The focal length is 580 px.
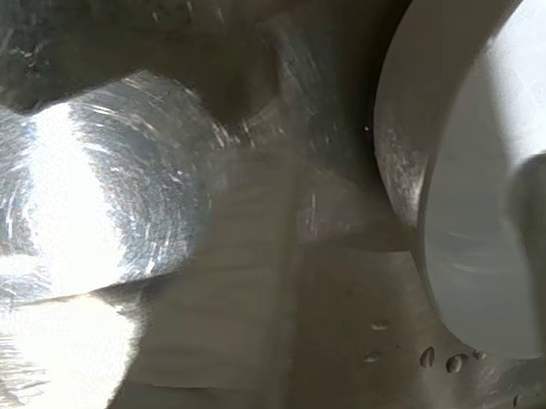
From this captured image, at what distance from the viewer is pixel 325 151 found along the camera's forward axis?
0.151 m

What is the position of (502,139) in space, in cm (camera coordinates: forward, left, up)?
(16.2, -6.7, 1.9)

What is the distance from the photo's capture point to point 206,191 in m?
0.149

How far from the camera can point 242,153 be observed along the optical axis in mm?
146

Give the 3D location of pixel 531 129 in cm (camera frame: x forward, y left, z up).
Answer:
(16.3, -7.7, 2.2)

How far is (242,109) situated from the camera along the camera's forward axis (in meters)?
0.141

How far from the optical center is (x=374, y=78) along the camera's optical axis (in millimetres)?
144

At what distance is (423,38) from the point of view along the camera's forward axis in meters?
0.122

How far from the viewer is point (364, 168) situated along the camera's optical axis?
0.157 m

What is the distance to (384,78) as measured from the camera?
138mm

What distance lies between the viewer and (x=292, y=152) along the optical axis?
15.0 cm
